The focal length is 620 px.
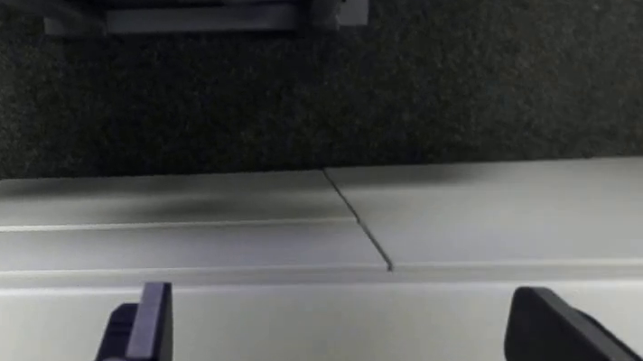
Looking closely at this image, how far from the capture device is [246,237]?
1.731 ft

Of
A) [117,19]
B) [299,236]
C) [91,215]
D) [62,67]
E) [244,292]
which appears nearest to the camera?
[244,292]

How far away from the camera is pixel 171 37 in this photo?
1.262m

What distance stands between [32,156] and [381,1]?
790 millimetres

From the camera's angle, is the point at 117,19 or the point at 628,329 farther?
the point at 117,19

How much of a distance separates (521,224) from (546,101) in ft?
2.734

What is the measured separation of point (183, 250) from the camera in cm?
47.9

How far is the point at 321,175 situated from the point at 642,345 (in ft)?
2.432

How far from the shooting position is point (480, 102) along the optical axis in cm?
133.2

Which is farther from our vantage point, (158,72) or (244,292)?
(158,72)

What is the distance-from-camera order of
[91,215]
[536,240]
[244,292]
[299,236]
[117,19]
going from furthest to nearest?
[117,19]
[91,215]
[299,236]
[536,240]
[244,292]

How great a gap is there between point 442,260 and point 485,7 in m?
0.985

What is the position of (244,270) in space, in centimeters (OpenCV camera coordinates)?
(-5.2, 6.0, 41.1)

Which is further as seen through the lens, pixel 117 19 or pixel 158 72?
pixel 158 72

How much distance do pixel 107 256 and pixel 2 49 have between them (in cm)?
99.0

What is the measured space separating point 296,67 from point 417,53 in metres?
0.241

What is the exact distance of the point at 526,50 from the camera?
132.9 centimetres

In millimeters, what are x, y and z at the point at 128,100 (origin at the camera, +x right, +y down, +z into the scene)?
(-403, -169, 1266)

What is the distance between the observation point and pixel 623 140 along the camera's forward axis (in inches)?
53.93

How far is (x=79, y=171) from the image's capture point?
1.273 m

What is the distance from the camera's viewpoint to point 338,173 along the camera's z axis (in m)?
1.135

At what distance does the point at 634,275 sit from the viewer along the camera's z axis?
15.82 inches

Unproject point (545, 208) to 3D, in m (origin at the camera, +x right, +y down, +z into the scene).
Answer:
(0.224, 0.030, 0.682)
